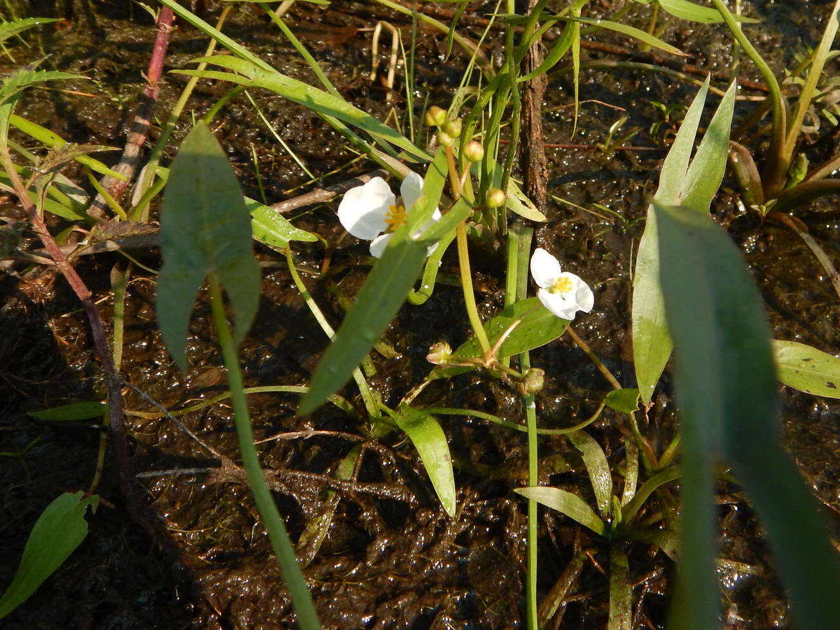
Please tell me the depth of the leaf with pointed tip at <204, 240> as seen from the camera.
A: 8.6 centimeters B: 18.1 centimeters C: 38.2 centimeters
B

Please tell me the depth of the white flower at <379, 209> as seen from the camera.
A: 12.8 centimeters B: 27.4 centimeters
B

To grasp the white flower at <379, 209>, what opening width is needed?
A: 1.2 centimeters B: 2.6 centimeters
B

